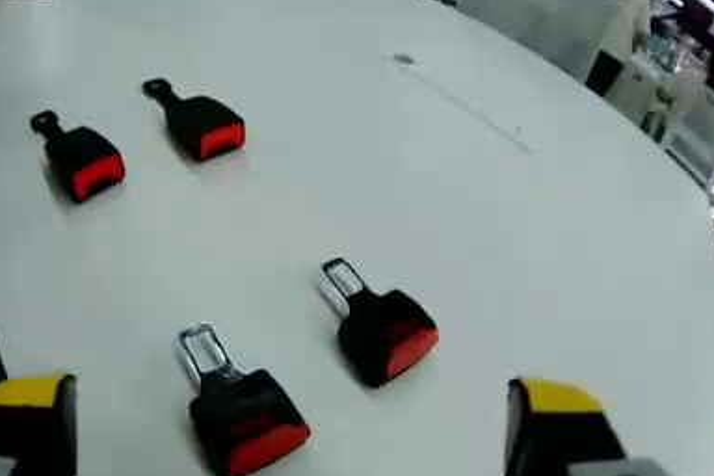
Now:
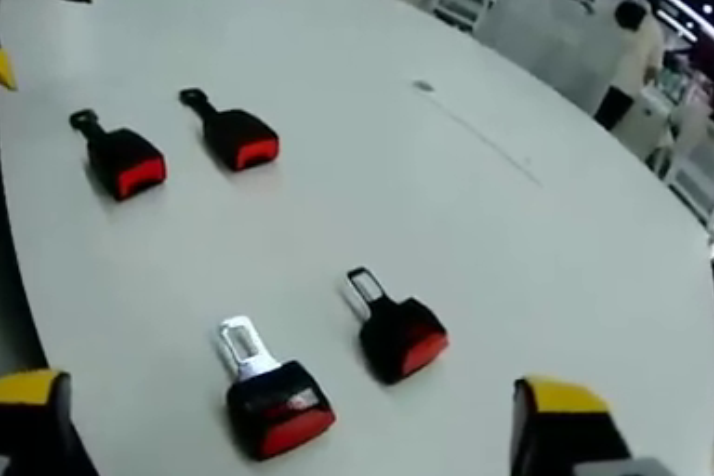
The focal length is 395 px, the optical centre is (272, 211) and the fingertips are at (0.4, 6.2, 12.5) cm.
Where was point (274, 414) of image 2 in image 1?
[242, 430]
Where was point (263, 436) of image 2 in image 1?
[231, 454]
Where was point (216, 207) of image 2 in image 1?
[179, 202]
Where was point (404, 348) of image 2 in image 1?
[388, 347]
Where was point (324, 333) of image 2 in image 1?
[299, 333]
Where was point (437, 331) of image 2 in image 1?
[426, 326]
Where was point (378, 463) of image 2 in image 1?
out of view
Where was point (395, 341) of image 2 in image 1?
[377, 339]
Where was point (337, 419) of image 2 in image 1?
[312, 433]
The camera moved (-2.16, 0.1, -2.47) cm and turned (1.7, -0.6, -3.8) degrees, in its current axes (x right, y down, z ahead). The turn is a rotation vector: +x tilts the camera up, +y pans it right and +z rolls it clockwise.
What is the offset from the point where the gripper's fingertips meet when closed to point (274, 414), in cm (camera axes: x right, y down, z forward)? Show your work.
Match in image 1: (242, 430)
Lens distortion: too large to triangulate
Estimated depth ~ 18.7 cm
Right of the camera ~ 0.1 cm
Down from the camera ~ 10.6 cm
From the fingertips = (right, down, depth) - fingertips = (0.1, 10.6, 18.7) - (0.4, 6.2, 12.5) = (-0.3, 4.4, 6.2) cm
Between the fingers? no
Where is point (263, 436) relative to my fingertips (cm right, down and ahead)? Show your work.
Match in image 1: (231, 454)
Lens distortion: too large to triangulate
Estimated depth ~ 18.2 cm
Right of the camera ~ -0.5 cm
Down from the camera ~ 11.7 cm
From the fingertips = (right, down, depth) - fingertips = (-0.5, 11.7, 18.2) - (0.4, 6.2, 12.5) = (-0.9, 5.5, 5.7) cm
Between the fingers? no
